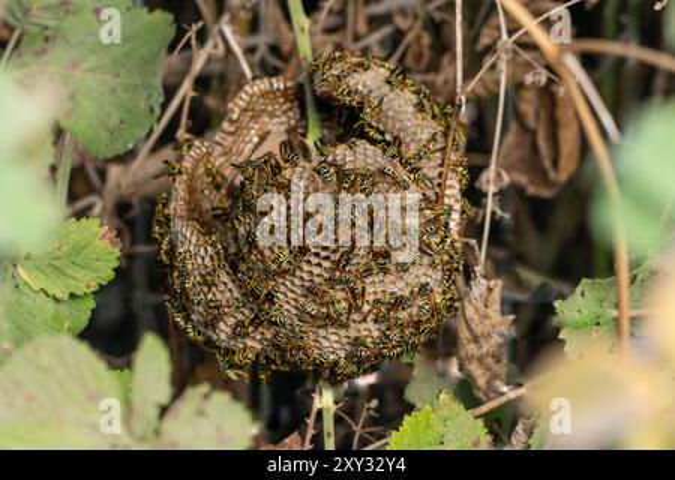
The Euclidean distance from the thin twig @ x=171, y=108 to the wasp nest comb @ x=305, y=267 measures 6.6 inches.
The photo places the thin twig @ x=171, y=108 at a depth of 33.0 inches.
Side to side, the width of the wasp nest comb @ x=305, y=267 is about 6.0 inches.
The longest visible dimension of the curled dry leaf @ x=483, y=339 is 2.4 inches.
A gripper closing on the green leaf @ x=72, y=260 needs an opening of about 1.3 inches.
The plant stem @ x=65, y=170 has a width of 0.2 inches.
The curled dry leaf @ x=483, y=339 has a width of 1.1 inches.
